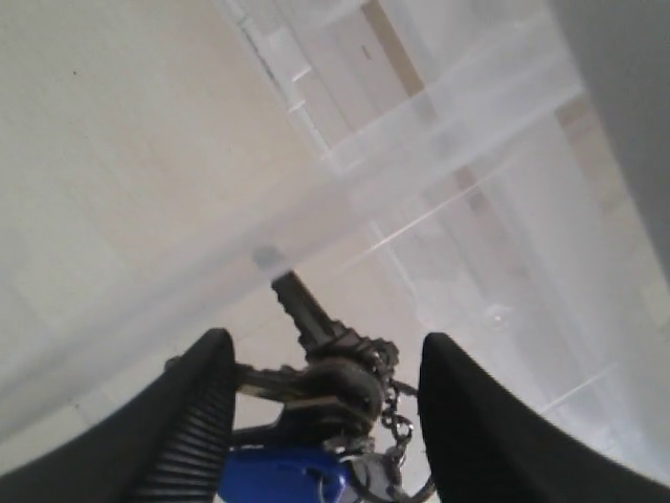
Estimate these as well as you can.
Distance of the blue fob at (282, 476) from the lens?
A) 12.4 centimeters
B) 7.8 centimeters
A
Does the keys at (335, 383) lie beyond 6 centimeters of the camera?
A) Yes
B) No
A
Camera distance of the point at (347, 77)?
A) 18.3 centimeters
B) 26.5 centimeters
B
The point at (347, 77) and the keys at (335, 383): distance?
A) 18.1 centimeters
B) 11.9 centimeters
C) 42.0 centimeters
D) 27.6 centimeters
A
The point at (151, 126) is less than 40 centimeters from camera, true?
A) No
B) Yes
B
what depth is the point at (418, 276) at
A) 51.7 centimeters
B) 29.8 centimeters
B
